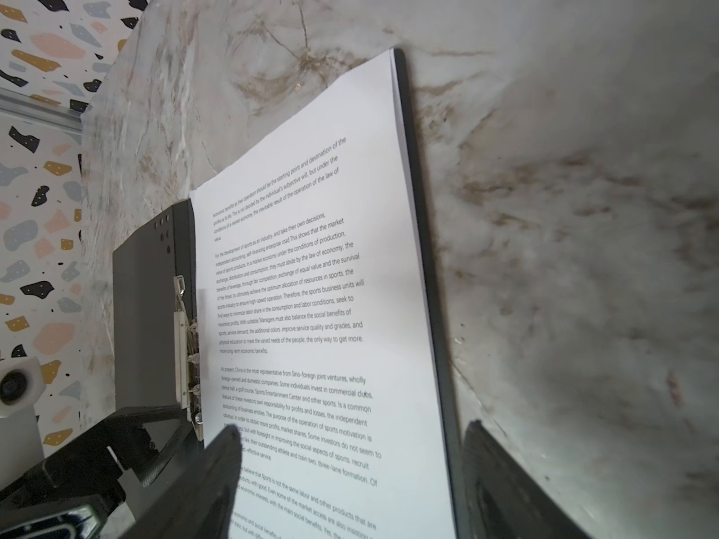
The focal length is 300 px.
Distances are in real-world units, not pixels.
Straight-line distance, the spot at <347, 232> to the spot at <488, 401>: 9.6 centimetres.
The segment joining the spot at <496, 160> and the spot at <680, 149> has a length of 4.9 centimetres.
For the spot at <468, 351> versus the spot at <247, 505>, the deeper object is the spot at <247, 505>.
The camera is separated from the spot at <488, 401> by 11.7 centimetres.
